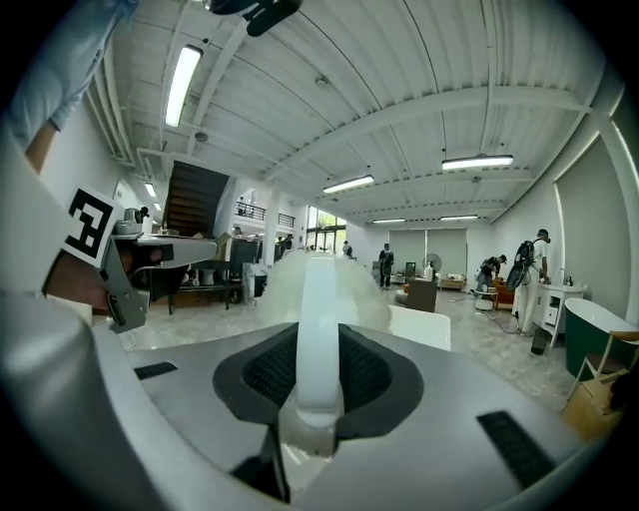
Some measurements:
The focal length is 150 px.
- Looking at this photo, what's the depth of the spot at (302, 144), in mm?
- The depth is 2254mm.
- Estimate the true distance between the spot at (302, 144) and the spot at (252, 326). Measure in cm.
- It comes to 298.6cm.
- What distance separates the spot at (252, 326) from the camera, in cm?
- Estimated at 187.7cm.
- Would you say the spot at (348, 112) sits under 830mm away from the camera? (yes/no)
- No
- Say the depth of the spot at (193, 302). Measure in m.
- 2.230m, roughly.
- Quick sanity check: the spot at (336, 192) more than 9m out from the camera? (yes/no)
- No
